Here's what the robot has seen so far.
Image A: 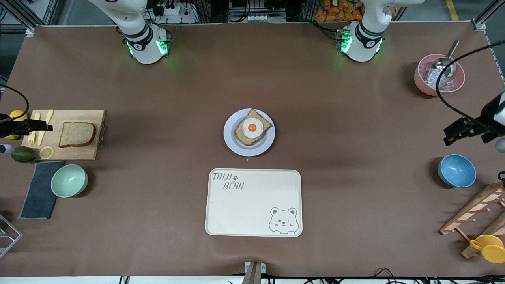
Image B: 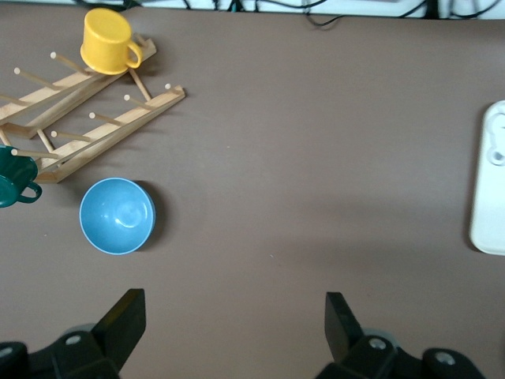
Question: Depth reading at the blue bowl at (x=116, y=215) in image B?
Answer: Roughly 564 millimetres.

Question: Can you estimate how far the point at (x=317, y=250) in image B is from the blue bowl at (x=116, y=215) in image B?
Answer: Close to 376 millimetres.

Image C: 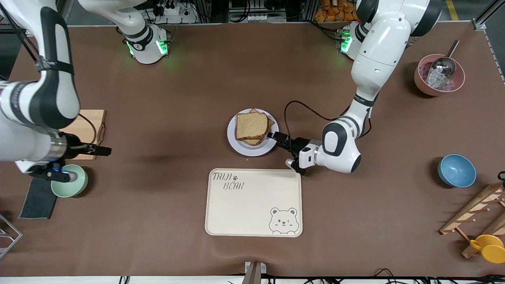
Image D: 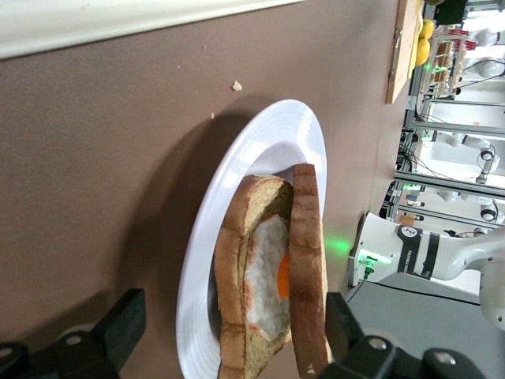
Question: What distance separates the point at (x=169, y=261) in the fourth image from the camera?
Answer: The depth is 183 millimetres.

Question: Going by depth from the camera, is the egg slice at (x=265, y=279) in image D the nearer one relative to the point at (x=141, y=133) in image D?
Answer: no

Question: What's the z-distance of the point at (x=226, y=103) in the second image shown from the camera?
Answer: About 560 millimetres from the camera.

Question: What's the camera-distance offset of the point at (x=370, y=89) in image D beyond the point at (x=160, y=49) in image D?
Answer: Estimated 438 millimetres.

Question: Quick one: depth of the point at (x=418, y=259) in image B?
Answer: About 546 millimetres from the camera.

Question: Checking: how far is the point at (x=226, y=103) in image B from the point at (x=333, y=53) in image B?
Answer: Close to 213 millimetres.

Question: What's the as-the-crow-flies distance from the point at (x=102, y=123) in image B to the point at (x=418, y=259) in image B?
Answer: Roughly 638 millimetres.

